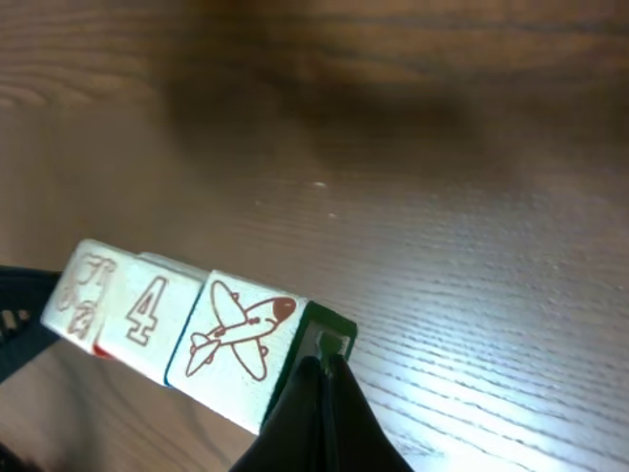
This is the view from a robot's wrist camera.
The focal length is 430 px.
How far into the scene is pixel (235, 123), counting from the camera?
Answer:
Pixel (235, 123) sits about 0.255 m away.
As seen in the photo, which lies farther from the camera: the aeroplane block @ (239, 344) or pixel (604, 357)?
Answer:
The farther one is pixel (604, 357).
What's the z-distance of pixel (556, 265) from the camera?
Answer:
Looks like 0.172 m.
Estimate the distance that separates the aeroplane block @ (239, 344) and pixel (180, 295).
Answer:
Roughly 0.024 m.
I need to know which is nearer the camera, pixel (180, 295) or pixel (409, 413).
Answer:
Pixel (180, 295) is closest.
depth of pixel (590, 143)
Answer:
The depth is 0.162 m.
Judge whether pixel (461, 59) lies more than 0.08 m away from the camera.
Answer:
Yes
